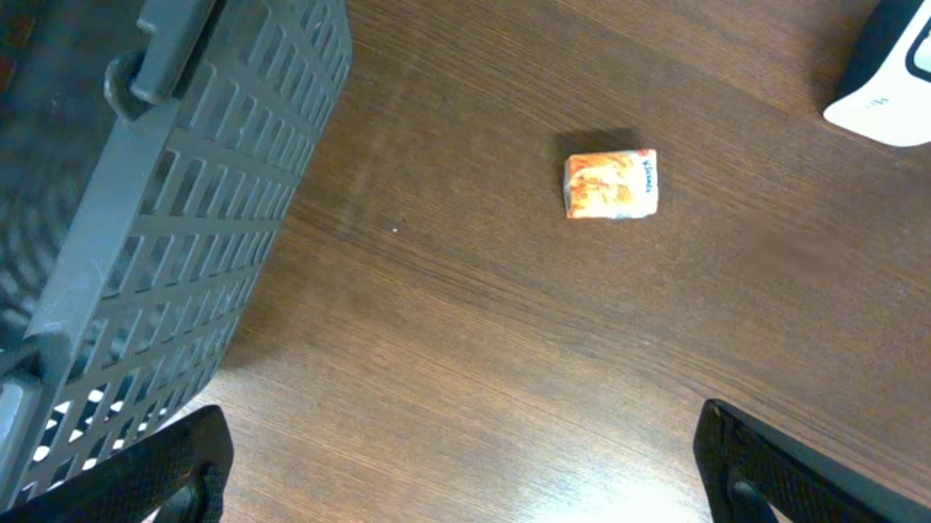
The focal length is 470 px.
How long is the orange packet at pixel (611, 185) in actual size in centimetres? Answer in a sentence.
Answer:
The longest visible dimension of the orange packet at pixel (611, 185) is 7.9 cm.
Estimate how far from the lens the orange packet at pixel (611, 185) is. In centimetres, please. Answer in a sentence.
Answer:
The orange packet at pixel (611, 185) appears at a camera distance of 39.5 cm.
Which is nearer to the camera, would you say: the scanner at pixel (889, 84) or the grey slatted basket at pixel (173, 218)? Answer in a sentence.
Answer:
Comparing the scanner at pixel (889, 84) and the grey slatted basket at pixel (173, 218), the smaller distance from the camera belongs to the grey slatted basket.
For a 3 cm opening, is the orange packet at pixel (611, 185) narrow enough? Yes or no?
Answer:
no
